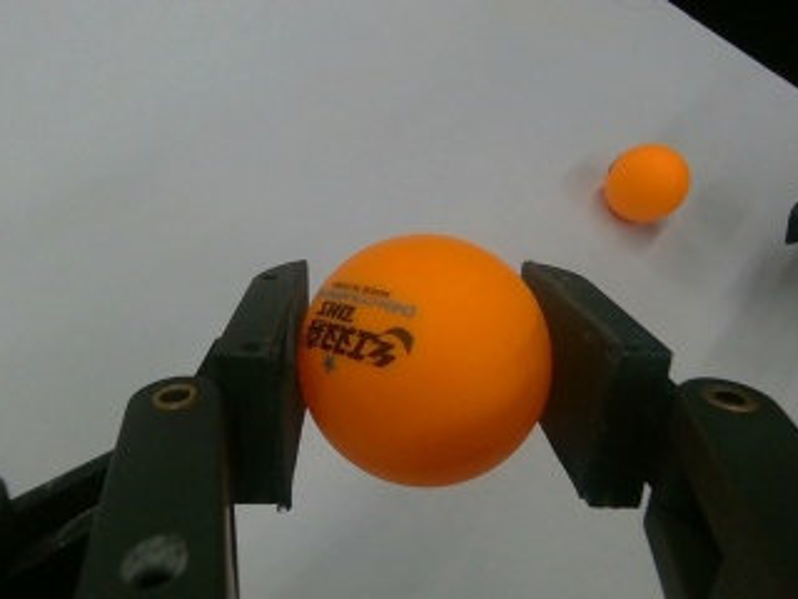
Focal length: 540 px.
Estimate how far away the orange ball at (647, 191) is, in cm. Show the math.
Actual span ≈ 3.8 cm
Edge pixels: (647, 146), (647, 220)
Span in pixels = 220 - 146 = 74 px
Depth = focal length * actual span / span in pixels = 540 * 3.8 / 74 = 27.7 cm
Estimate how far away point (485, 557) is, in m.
0.198
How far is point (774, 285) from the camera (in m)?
0.299
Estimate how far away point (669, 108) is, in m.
0.355
